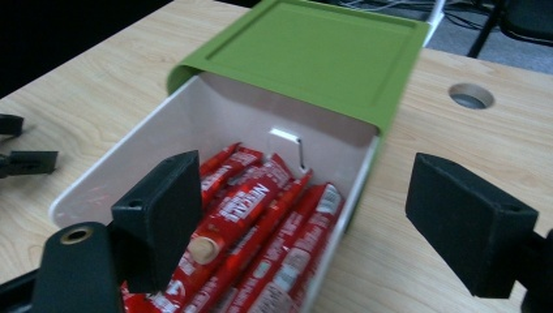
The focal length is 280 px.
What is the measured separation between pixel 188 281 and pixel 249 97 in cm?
12.3

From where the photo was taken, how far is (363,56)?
0.620 ft

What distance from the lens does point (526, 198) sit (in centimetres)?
25.3

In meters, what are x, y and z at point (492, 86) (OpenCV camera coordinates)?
(0.271, -0.087, 0.353)

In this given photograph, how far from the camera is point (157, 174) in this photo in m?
0.079

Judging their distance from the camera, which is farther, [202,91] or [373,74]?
[202,91]

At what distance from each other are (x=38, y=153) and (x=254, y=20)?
9.85 inches

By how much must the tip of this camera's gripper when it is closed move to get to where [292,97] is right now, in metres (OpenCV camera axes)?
(0.001, -0.040, 0.048)

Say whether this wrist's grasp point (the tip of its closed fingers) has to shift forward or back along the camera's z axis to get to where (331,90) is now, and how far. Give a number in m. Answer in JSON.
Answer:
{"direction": "forward", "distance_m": 0.055}

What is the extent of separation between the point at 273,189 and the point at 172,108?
0.087 meters

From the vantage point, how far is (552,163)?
0.903 ft

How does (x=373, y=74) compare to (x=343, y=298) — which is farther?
(x=343, y=298)

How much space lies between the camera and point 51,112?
1.210 feet

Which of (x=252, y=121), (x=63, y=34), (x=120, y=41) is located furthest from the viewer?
(x=63, y=34)

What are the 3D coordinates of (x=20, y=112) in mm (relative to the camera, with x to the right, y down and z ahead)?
(-339, -57, 373)

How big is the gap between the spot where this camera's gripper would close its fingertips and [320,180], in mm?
123

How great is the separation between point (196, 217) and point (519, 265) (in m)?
0.087

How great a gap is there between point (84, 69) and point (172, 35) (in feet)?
0.480

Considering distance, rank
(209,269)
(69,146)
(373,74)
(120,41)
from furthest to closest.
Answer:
(120,41), (69,146), (373,74), (209,269)

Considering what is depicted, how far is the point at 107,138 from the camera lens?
33.2cm

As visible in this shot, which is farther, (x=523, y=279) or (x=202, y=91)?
(x=202, y=91)

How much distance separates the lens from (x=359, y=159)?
188 mm

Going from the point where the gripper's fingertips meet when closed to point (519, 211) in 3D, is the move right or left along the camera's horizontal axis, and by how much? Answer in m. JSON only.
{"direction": "right", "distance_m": 0.045}

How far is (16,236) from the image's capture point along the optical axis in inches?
10.15

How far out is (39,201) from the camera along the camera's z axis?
28.1cm

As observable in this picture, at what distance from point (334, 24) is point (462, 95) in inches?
9.73

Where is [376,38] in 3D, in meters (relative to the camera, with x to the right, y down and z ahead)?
(0.072, -0.085, 0.203)
